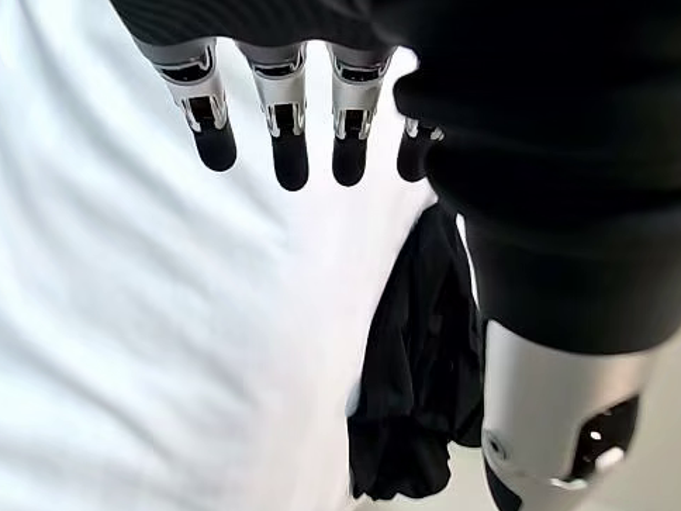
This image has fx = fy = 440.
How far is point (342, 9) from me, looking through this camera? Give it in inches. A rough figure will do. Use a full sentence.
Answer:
Judging by eye, point (342, 9) is 3 inches from the camera.
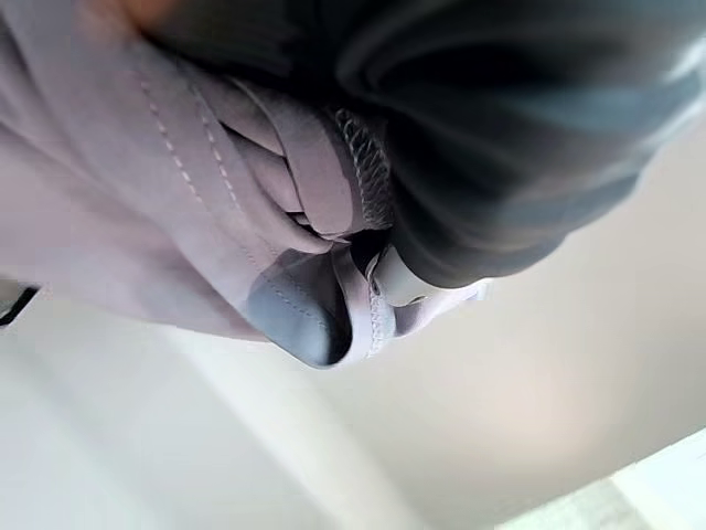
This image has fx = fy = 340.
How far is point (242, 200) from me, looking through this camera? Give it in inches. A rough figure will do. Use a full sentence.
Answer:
Judging by eye, point (242, 200) is 3 inches from the camera.
